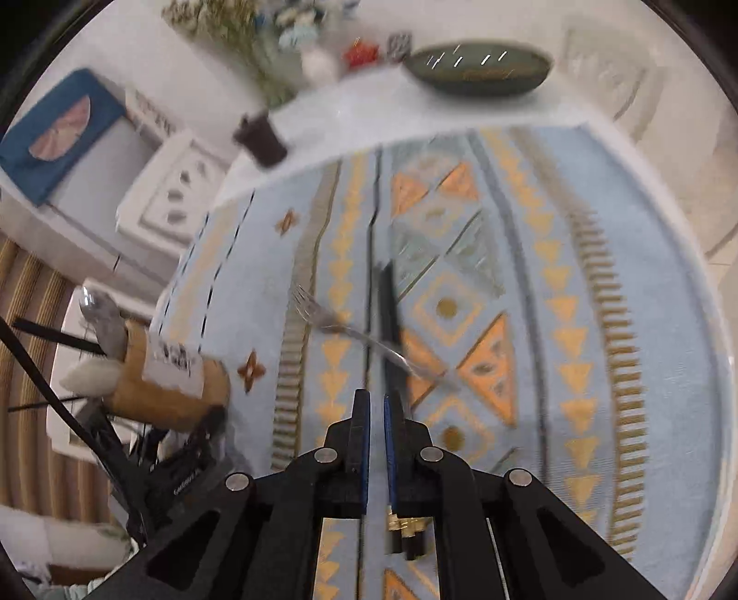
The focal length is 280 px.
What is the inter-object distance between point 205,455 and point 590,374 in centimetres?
32.1

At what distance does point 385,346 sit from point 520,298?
11.7 cm

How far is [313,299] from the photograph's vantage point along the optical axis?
27.7cm

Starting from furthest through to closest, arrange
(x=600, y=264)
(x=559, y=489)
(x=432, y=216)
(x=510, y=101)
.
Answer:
(x=510, y=101) > (x=432, y=216) > (x=600, y=264) > (x=559, y=489)

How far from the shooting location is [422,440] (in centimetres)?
8.9

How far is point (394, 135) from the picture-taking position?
36.1cm

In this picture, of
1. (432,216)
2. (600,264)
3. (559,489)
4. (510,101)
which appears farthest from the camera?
(510,101)

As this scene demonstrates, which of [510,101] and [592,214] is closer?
[592,214]

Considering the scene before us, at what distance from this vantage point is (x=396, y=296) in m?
0.24

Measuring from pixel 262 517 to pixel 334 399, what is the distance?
168 mm

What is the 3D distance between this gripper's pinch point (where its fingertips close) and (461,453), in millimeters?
97

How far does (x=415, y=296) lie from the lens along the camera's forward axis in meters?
0.24

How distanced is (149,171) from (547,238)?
0.78 m

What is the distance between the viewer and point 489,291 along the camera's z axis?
0.708 feet

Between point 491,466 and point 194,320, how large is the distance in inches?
15.39

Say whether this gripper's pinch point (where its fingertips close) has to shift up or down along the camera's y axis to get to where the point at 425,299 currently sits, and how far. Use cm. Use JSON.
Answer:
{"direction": "up", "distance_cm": 5.9}

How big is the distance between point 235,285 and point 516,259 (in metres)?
0.33

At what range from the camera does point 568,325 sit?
181 mm

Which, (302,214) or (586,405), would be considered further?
(302,214)

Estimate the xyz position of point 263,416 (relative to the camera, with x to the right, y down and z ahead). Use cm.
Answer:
(-10.3, 8.5, 24.9)

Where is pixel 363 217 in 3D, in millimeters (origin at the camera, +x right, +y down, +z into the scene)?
(-8, -124, 305)

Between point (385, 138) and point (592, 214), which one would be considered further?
point (385, 138)

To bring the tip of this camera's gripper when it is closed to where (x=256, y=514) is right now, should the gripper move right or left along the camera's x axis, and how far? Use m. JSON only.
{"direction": "left", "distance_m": 0.032}

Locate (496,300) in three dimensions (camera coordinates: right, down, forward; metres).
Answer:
(0.100, -0.021, 0.211)

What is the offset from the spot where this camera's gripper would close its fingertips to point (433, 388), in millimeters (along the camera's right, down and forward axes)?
(46, 9, 77)

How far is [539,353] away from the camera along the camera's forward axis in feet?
0.60

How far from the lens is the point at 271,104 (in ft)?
2.09
